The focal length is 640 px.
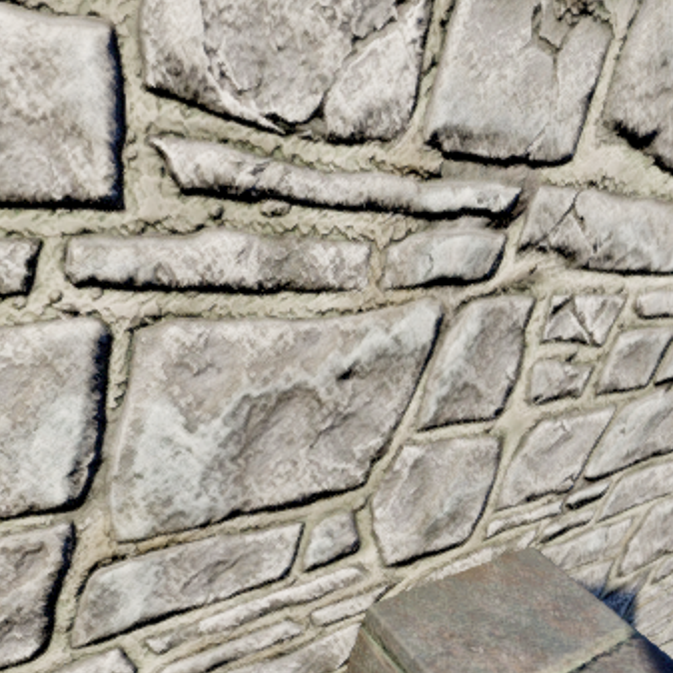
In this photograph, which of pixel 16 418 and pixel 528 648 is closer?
pixel 16 418

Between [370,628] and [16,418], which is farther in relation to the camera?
[370,628]

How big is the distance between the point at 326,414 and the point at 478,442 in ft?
2.33

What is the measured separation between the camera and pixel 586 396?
94.9 inches

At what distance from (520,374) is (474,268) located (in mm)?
514

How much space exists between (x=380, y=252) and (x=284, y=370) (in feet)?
1.13

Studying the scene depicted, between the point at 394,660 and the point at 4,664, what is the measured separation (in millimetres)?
1285

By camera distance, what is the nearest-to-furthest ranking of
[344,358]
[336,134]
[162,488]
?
1. [336,134]
2. [162,488]
3. [344,358]

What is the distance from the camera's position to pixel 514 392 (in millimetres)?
2113

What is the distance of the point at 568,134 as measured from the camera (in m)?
1.72

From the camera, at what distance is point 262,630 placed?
1876mm

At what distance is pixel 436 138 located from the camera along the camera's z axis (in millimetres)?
1473

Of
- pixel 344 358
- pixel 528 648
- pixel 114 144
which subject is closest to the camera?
pixel 114 144

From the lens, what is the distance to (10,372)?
3.60ft

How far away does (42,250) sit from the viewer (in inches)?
41.6

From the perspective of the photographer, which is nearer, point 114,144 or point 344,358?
point 114,144

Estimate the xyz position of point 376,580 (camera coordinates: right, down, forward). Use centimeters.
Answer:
(14, 85, 214)

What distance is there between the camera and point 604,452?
8.98 ft

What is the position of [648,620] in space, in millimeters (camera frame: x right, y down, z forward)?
(2250, 2076, 4572)

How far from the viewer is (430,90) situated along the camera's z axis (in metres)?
1.41

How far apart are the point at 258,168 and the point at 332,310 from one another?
0.38m

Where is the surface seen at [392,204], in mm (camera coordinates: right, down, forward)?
(115, -273, 1474)

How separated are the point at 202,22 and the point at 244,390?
0.71 meters
